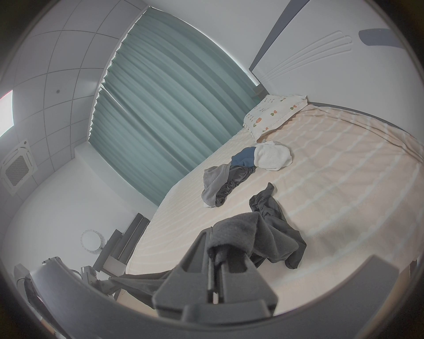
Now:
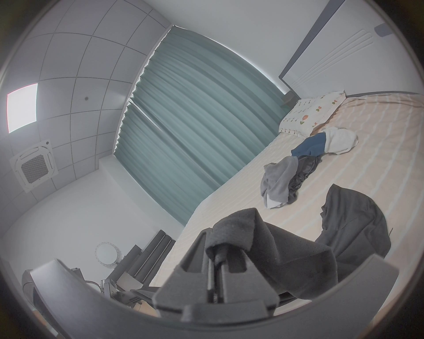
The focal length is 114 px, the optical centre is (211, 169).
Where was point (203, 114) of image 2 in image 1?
[173, 102]
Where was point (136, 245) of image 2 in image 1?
[116, 230]
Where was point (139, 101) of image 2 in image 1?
[111, 87]
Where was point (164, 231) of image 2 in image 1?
[142, 214]
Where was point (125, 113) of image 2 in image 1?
[97, 99]
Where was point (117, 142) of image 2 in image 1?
[91, 129]
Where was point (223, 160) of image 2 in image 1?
[192, 147]
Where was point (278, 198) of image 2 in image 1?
[206, 202]
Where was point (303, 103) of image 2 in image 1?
[268, 100]
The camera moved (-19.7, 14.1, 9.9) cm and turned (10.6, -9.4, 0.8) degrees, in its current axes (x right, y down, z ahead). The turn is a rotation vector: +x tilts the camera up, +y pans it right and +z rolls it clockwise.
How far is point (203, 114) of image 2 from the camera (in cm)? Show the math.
Match in image 1: (173, 102)
Lens distortion: too large to triangulate
Depth ~ 160.6 cm
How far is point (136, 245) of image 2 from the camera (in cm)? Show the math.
Match in image 1: (116, 230)
Lens distortion: too large to triangulate
Depth ~ 174.4 cm
